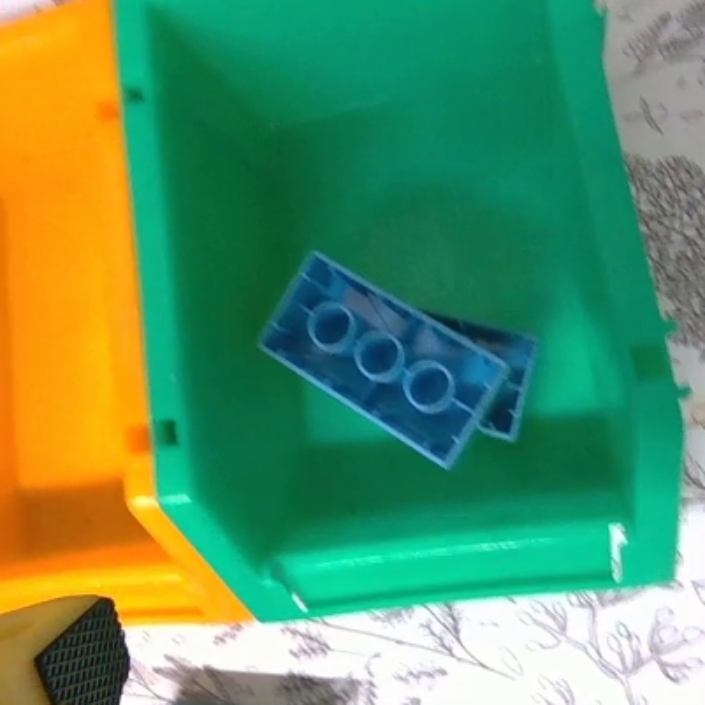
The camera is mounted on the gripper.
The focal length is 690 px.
Operator: how far should the hand go to the side and up or down to be in front of the green bin seen at (380, 101)
A: left: 1.4 cm / up: 5.3 cm B: left: 1.4 cm / down: 5.3 cm
Robot: A
Operator: Relative to my fingertips, how far to the side is the blue brick seen at (380, 359)? [cm]
Robot: Left: 1.2 cm
Operator: camera to the green bin seen at (380, 101) distance pls
A: 24.3 cm B: 12.3 cm
Robot: A
Operator: Would a 20 cm advance of the TCP along its approach vector fall short of the blue brick seen at (380, 359)?
A: No B: Yes
Robot: A
